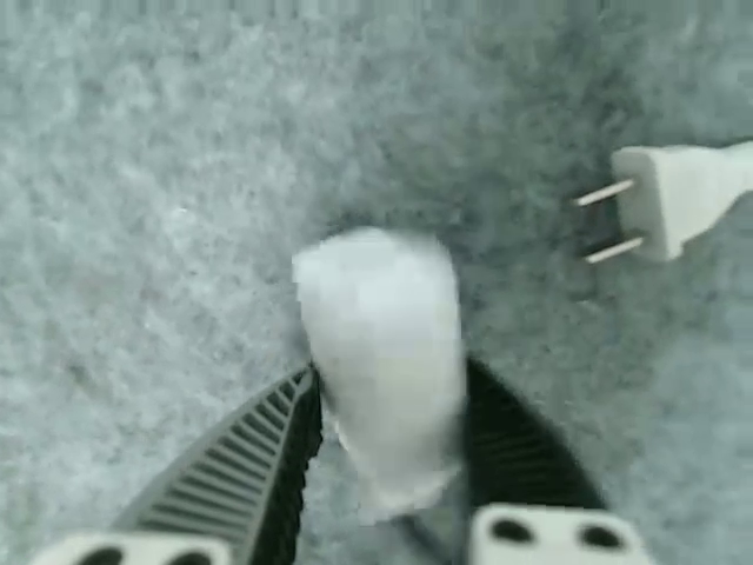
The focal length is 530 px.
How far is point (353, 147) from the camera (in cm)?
11.1
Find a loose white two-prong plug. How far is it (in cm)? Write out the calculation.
Pixel: (675, 199)
Edge pixels: (661, 147), (667, 261)
Span in pixels = √((667 − 661)² + (261 − 147)²) = 114 px
Actual span ≈ 2.3 cm
Depth = focal length × actual span ÷ span in pixels = 530 × 2.3 ÷ 114 = 10.7 cm
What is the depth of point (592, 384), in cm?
13.4
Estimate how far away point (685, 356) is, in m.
0.133
